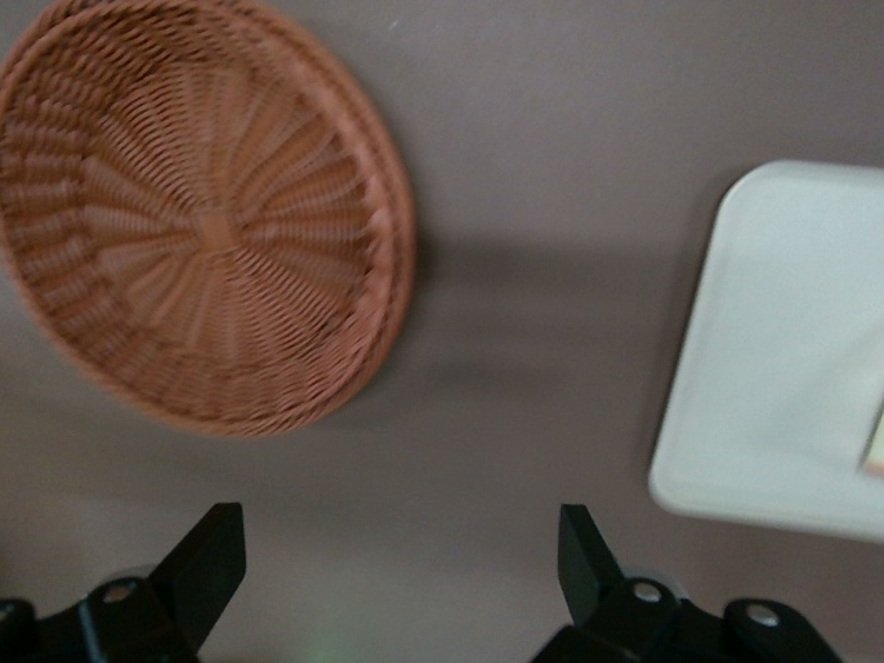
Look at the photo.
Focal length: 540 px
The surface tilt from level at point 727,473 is 0 degrees.
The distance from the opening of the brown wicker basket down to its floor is 5 cm.
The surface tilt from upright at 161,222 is 89 degrees.
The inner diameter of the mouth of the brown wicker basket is 27 cm.
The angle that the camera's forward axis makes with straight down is 21 degrees.
